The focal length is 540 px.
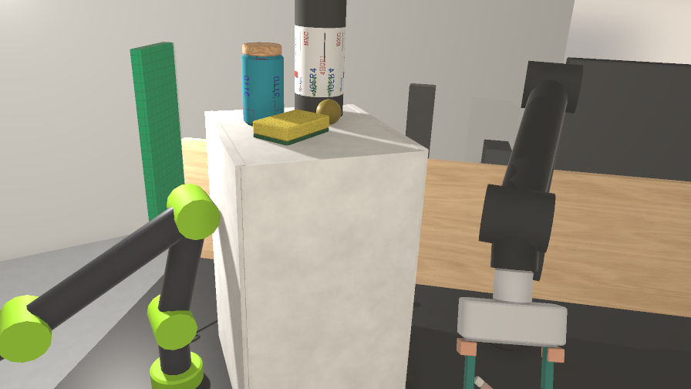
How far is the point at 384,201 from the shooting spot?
2.650 ft

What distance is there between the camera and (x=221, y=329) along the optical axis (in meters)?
1.085

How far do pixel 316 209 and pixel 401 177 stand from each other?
137 millimetres

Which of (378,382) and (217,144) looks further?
(378,382)

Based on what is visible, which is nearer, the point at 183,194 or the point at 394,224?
the point at 394,224

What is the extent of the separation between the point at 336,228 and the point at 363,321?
0.183m

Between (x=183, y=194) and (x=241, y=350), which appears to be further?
(x=183, y=194)

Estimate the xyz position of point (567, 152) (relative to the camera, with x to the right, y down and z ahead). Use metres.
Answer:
(0.790, -0.149, 1.916)

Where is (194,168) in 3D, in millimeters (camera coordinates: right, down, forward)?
(-406, -70, 1455)

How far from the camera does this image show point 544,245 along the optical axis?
27.81 inches

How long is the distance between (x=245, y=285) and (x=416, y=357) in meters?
0.489

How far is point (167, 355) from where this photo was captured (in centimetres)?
97.2

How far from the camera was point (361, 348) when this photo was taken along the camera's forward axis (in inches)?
35.37

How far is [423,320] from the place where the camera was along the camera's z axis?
123.5 cm

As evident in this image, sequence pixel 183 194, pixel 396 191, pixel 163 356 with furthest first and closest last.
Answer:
pixel 163 356
pixel 183 194
pixel 396 191

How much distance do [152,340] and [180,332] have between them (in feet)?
0.745

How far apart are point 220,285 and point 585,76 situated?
1430 millimetres

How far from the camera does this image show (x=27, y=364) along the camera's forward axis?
2376 millimetres

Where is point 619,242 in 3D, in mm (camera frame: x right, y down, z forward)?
(673, 118, 1326)

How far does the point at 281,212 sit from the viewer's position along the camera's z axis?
2.474 feet

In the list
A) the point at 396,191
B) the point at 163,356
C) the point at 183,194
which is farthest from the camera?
the point at 163,356

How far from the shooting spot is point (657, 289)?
1353 mm

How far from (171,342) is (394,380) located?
398 millimetres
